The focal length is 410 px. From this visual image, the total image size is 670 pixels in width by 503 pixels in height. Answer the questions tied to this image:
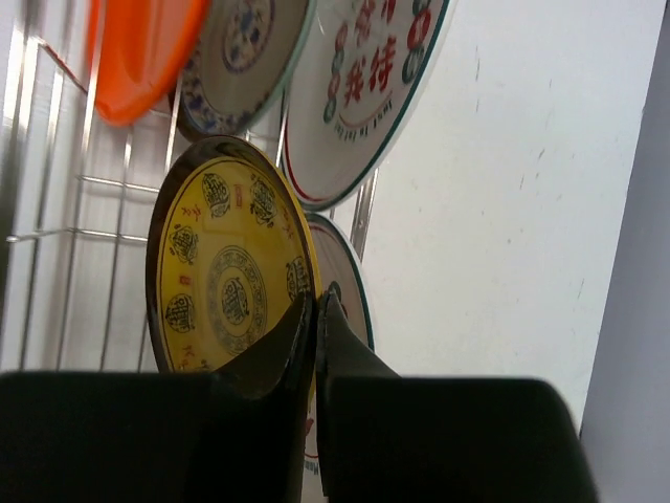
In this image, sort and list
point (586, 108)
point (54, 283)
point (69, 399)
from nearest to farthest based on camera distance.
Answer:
point (69, 399)
point (54, 283)
point (586, 108)

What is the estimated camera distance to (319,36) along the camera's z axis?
30.0 cm

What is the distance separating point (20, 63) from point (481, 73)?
15.91 inches

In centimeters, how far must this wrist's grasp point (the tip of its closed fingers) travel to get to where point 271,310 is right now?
3.9

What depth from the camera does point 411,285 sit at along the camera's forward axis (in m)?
0.431

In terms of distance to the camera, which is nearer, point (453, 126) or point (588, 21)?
point (453, 126)

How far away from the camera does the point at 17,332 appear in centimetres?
30.2

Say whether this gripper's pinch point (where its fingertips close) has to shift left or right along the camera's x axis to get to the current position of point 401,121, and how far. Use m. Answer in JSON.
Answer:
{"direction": "right", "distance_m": 0.035}

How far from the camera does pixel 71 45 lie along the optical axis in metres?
0.294

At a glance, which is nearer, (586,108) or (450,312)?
(450,312)

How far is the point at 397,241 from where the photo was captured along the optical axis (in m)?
0.418

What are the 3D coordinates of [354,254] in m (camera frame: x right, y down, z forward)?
(0.009, -0.002, 0.194)

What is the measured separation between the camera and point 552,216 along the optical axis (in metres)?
0.495

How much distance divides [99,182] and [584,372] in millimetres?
610

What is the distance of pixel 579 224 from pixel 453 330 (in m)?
0.222

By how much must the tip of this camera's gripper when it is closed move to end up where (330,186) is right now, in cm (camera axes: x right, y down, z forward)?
(0.3, -5.7, 8.2)

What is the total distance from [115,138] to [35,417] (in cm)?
32.5

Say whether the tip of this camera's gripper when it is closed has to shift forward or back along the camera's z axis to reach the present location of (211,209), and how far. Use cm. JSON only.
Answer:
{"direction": "forward", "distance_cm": 5.3}

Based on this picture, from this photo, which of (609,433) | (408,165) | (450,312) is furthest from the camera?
(609,433)

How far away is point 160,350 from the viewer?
23.1cm

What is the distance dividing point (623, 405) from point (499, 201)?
357 mm

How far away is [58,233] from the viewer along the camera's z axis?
30.3cm

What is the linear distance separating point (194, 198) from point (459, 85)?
1.078 feet

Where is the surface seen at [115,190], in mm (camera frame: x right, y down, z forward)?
(-167, -51, 310)

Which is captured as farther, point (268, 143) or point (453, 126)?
point (453, 126)

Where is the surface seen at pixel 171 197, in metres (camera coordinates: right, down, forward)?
(-0.087, -0.032, 0.217)

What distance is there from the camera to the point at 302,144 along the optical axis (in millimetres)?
294
